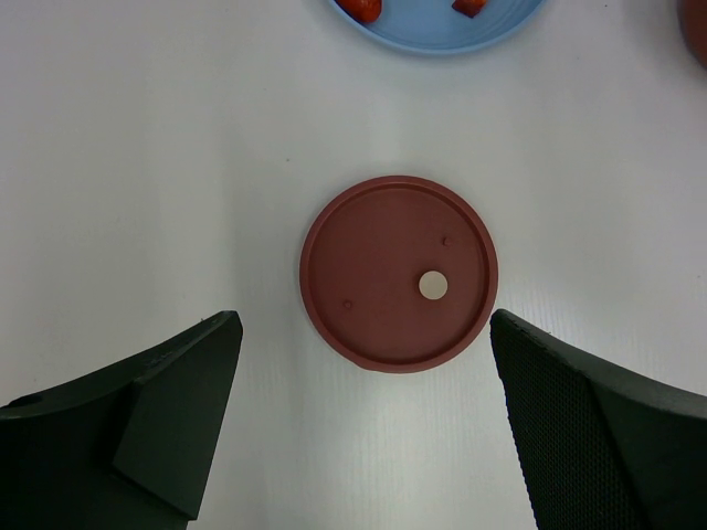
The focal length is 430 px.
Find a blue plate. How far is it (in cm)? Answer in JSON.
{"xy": [418, 27], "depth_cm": 33.7}
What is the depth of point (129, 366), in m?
0.10
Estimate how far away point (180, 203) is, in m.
0.33
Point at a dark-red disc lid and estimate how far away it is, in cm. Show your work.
Location: (399, 265)
Edge pixels: (299, 274), (497, 274)
Apparent size = 497 - 299 = 198 px
Real size ≈ 14.5 cm
Depth = focal length · real size / apparent size = 430 · 14.5 / 198 = 31.5 cm
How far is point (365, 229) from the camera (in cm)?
32.5
